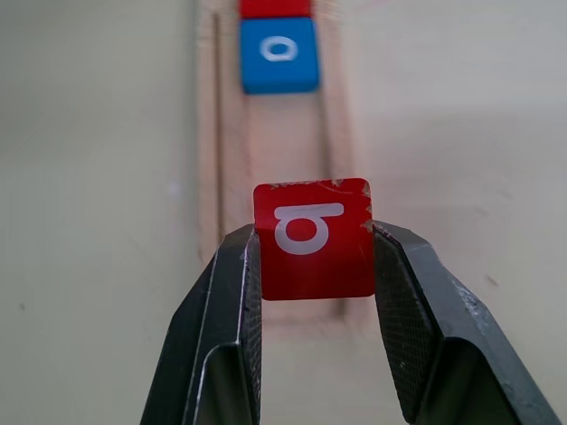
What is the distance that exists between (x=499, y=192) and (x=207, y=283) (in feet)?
0.38

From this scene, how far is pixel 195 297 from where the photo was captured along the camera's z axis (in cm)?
6.7

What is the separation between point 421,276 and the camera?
6.8 centimetres

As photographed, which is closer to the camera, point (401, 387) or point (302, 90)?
point (401, 387)

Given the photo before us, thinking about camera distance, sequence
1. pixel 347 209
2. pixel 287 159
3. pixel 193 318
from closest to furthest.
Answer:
pixel 193 318 → pixel 347 209 → pixel 287 159

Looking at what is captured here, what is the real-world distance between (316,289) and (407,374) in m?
0.03

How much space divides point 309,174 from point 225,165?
0.103 feet

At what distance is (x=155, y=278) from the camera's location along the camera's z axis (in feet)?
0.42

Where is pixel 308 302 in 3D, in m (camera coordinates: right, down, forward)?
(0.009, 0.031, 0.121)

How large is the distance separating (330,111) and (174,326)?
0.10m

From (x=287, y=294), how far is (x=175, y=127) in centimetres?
8.5

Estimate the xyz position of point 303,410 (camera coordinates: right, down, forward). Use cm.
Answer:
(0.6, 6.0, 10.7)

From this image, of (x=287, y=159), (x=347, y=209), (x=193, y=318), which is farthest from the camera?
(x=287, y=159)

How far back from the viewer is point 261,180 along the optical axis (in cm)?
13.2

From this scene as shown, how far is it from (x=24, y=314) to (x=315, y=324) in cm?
10.2

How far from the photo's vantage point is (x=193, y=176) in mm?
136

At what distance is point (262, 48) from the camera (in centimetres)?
14.1

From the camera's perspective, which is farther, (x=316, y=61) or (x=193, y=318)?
(x=316, y=61)

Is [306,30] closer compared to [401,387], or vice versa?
[401,387]

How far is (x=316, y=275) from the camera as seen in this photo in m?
0.10

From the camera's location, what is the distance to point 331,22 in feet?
0.49

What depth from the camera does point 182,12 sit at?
0.16 m

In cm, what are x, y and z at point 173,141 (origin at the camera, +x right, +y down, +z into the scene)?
(-4.4, -2.8, 14.0)
